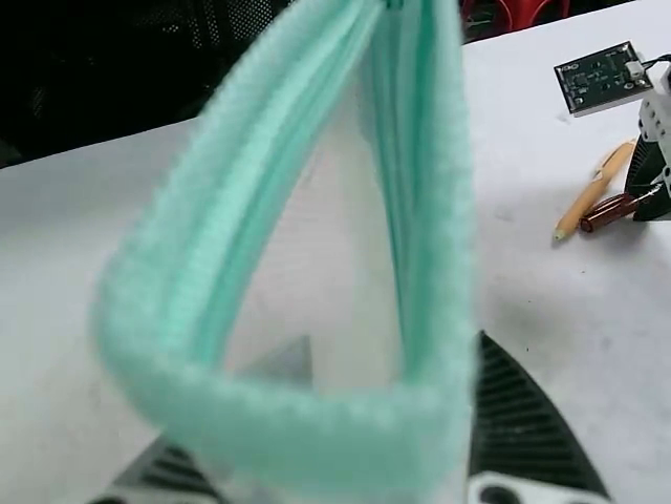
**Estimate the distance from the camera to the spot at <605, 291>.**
~11.9 in.

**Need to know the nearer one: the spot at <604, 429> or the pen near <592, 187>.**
The spot at <604, 429>.

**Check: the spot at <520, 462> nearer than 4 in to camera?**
Yes.

